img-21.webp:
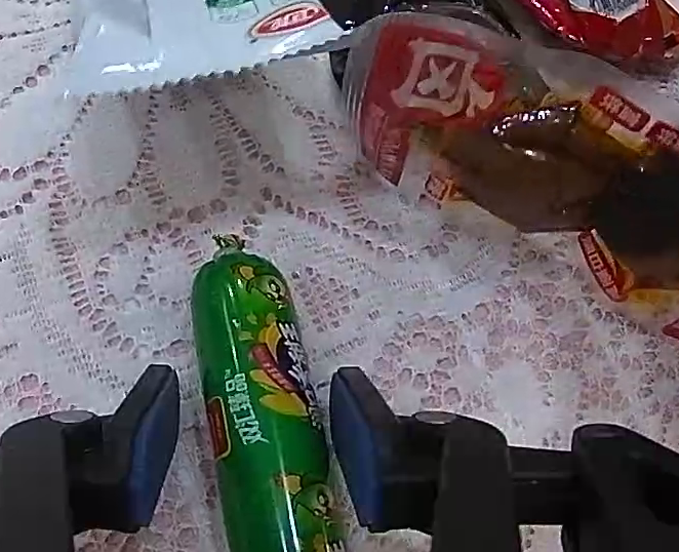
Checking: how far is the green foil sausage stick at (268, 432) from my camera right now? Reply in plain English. Relative to the camera, the green foil sausage stick at (268, 432) sits at a depth of 143 mm.
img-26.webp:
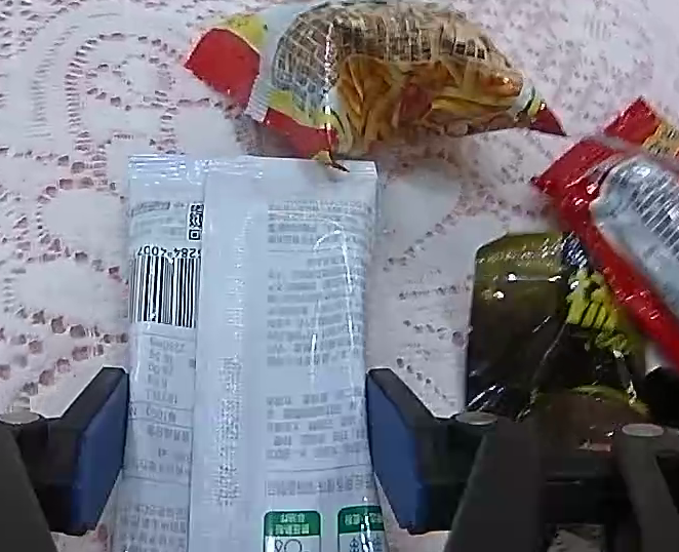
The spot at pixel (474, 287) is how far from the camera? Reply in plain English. The depth of the spot at pixel (474, 287) is 209 mm.
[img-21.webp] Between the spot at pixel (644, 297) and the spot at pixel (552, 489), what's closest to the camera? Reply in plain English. Comparing how far the spot at pixel (644, 297) and the spot at pixel (552, 489) are from the camera, the nearer is the spot at pixel (552, 489).
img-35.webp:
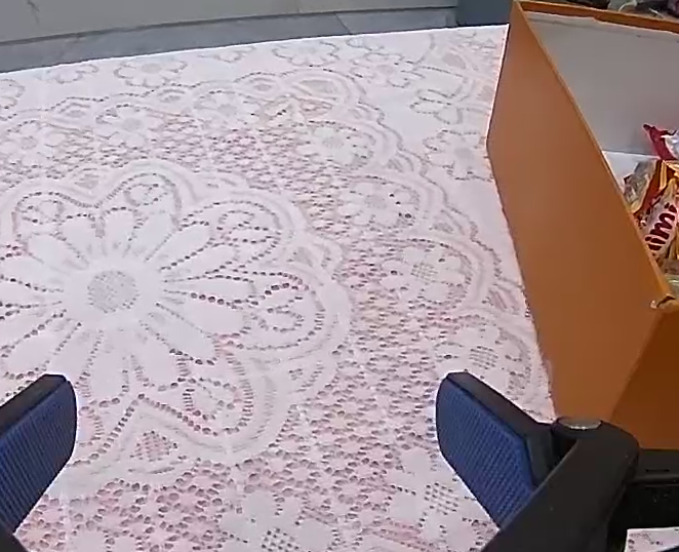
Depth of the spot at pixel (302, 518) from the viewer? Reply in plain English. In camera coordinates, the spot at pixel (302, 518) has a depth of 319 mm.
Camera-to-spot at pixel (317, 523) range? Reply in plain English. In this image, the depth of the spot at pixel (317, 523) is roughly 318 mm.
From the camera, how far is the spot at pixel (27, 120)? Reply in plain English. The image puts the spot at pixel (27, 120) at a depth of 536 mm.
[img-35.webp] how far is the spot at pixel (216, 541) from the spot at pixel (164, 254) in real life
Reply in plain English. From the spot at pixel (164, 254) to the spot at pixel (216, 541) it is 187 mm.
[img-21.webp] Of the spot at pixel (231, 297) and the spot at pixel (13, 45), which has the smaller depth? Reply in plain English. For the spot at pixel (231, 297) versus the spot at pixel (13, 45), closer to the camera is the spot at pixel (231, 297).
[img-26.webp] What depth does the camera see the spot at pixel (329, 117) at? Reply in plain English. The distance between the lens and the spot at pixel (329, 117) is 187 mm.
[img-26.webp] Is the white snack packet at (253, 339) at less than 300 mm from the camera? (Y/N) Y.
